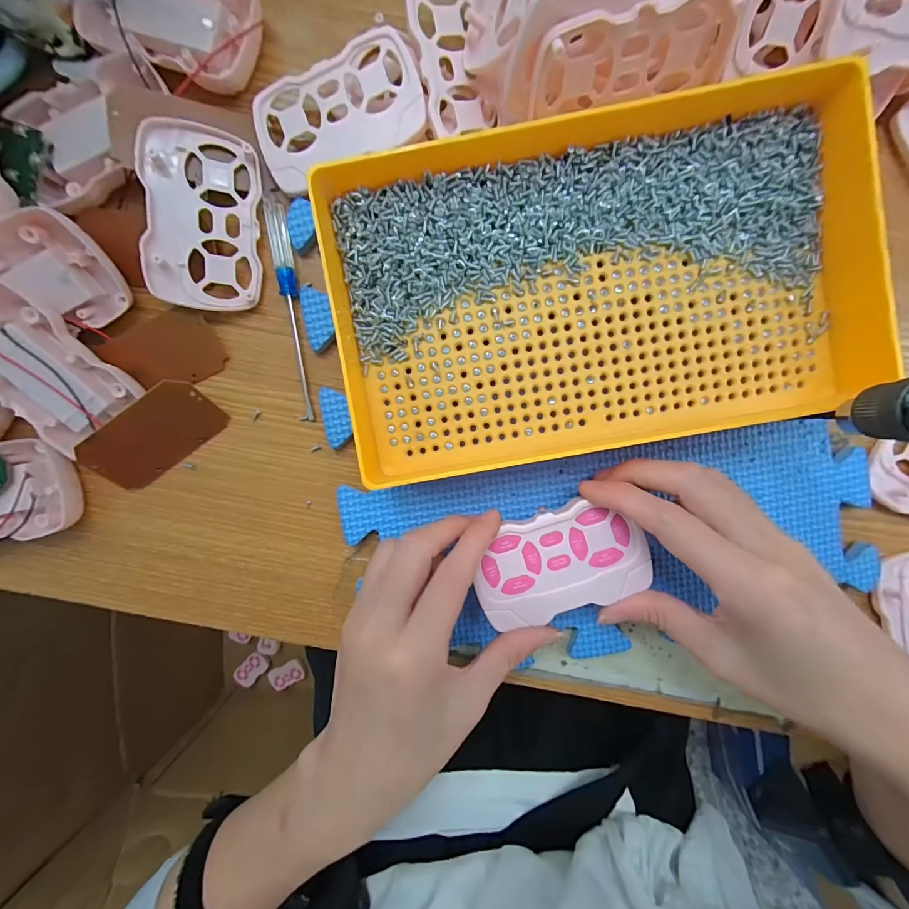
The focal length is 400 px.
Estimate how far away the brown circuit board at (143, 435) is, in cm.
22.0
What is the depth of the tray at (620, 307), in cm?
19.4
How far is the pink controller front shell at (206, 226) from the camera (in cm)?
21.0
